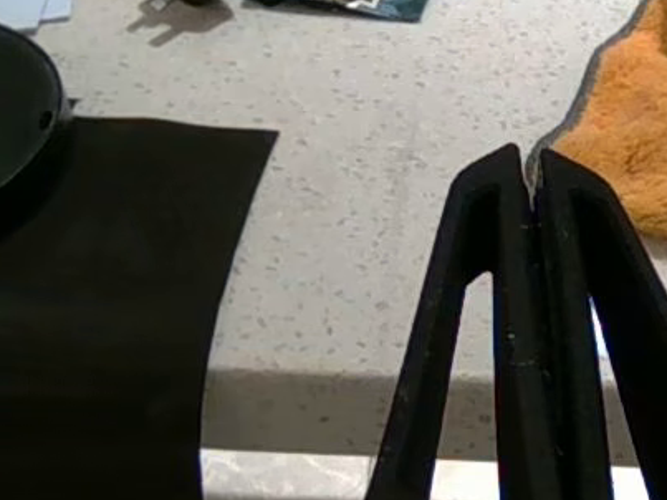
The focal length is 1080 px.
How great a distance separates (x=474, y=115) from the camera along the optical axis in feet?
1.301

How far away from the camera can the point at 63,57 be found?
0.429 m

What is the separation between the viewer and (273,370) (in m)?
0.307

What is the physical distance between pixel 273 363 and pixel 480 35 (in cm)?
19.4

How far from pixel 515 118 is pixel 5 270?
0.602 feet

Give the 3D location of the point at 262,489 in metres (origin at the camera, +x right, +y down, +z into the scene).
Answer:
(-0.080, 0.274, 1.261)

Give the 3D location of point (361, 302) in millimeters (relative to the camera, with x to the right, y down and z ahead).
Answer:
(9, 15, 325)

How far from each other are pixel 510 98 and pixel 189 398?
0.571 ft

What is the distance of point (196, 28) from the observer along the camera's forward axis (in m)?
0.444

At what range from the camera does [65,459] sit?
318 mm

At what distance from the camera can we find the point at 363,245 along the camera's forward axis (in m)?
0.343

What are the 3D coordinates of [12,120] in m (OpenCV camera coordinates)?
(-0.105, -0.043, 0.369)

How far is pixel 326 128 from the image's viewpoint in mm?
392

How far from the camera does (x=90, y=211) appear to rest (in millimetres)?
358

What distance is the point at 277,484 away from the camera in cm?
126.2

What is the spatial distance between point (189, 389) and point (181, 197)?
0.259ft

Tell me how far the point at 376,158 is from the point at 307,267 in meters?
0.060
